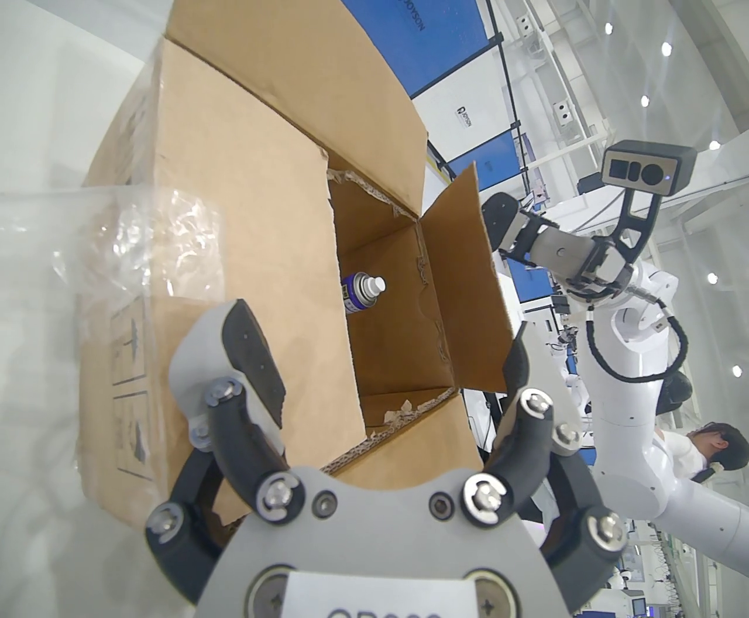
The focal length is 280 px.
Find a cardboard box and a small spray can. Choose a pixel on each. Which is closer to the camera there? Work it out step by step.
Cardboard box: pixel (191, 129), depth ≈ 13.1 cm
Small spray can: pixel (360, 288), depth ≈ 32.1 cm
Depths: 13.1 < 32.1
Closer: cardboard box
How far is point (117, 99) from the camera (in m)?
0.240
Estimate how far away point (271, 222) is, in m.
0.163
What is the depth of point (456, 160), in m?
3.938
